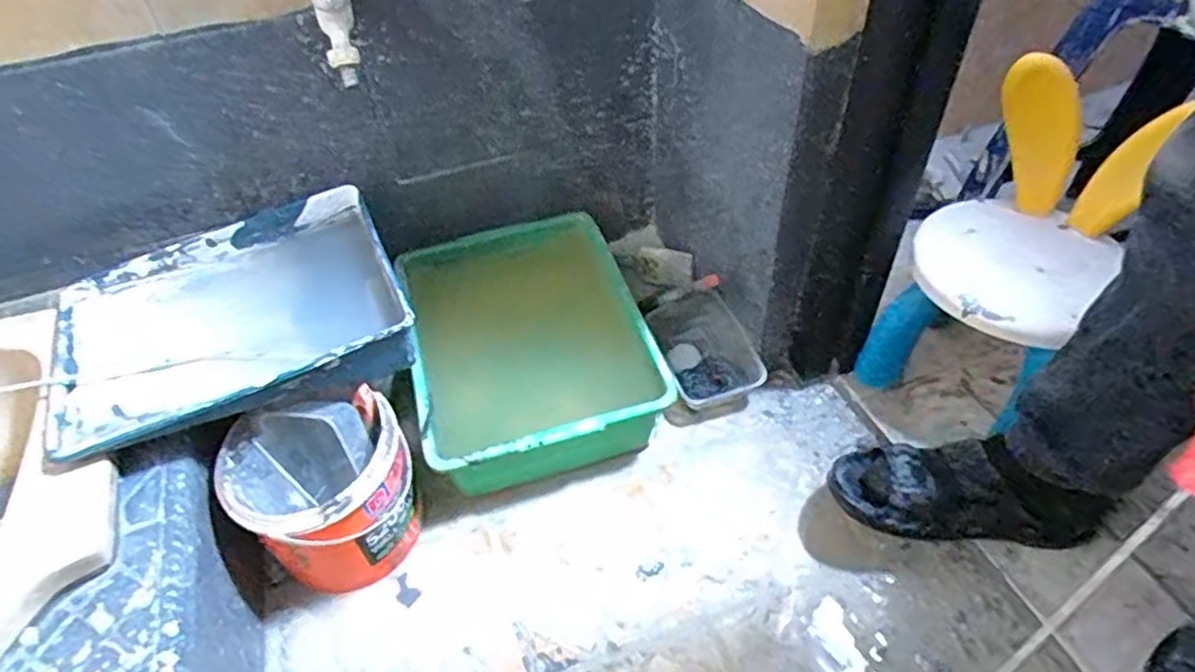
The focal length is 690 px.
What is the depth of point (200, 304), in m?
0.77
